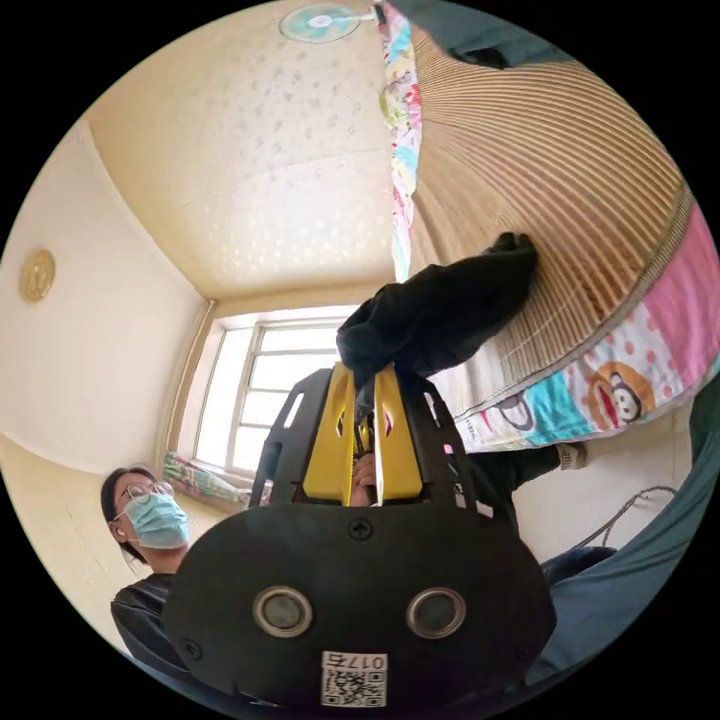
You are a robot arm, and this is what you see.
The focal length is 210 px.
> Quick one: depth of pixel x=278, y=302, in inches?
86.9 in or so.
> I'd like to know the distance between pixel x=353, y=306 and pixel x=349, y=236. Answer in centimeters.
It's about 68.7 cm.
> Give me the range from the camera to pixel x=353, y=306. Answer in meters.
Approximately 2.075 m.
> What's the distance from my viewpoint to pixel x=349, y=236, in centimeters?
It's roughly 161.5 cm from the lens.
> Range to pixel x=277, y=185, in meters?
1.139 m, roughly.
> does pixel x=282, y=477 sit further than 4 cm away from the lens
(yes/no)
yes
